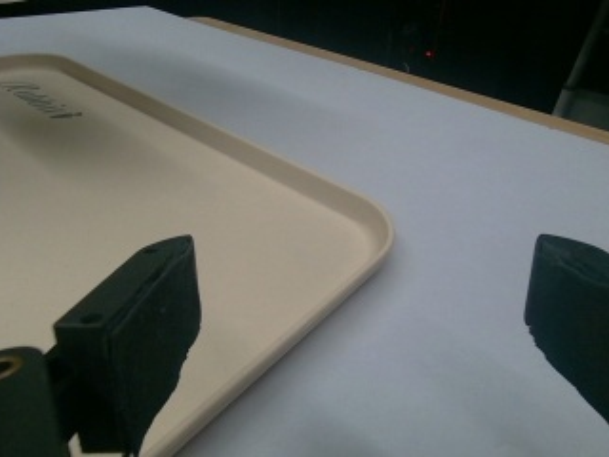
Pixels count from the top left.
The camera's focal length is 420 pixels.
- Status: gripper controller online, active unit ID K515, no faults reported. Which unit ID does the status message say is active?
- The active unit ID is K515.
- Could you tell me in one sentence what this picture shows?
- A shallow cream tray with handwriting near one edge rests on a pale tabletop, with the dark fingers of a gripper in the foreground.
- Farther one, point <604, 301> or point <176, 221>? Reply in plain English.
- That's point <176, 221>.
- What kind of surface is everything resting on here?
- A pale, flat tabletop
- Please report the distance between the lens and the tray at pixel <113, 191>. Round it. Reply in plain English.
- Approximately 23 cm.
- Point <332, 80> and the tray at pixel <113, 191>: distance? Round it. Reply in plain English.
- Roughly 25 cm.
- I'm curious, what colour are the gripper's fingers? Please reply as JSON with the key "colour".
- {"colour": "black"}
